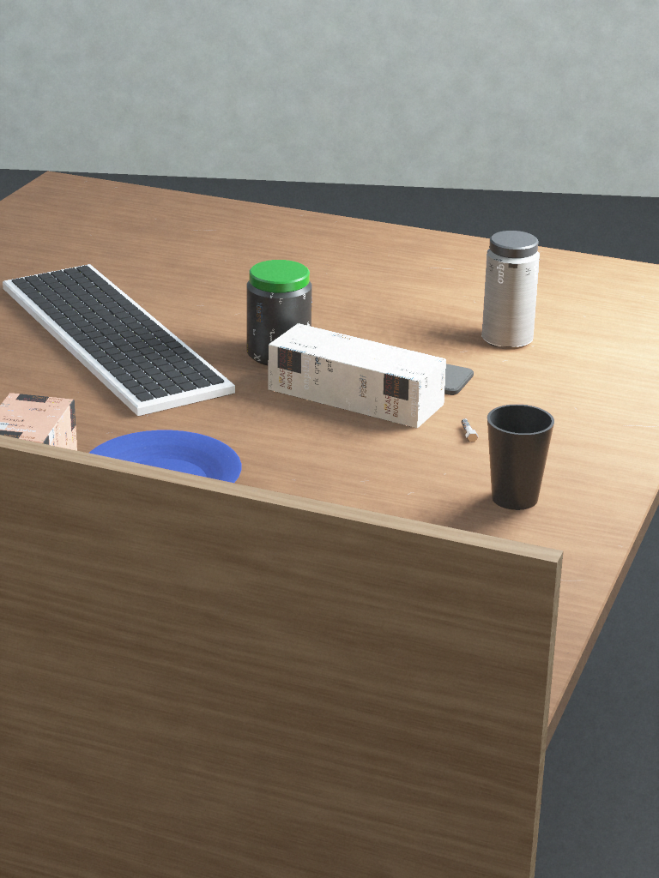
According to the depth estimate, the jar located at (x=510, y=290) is 230 centimeters from the camera.
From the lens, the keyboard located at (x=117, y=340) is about 231 centimeters away.
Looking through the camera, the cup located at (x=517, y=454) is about 194 centimeters away.
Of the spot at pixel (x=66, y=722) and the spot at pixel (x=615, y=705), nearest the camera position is the spot at pixel (x=66, y=722).
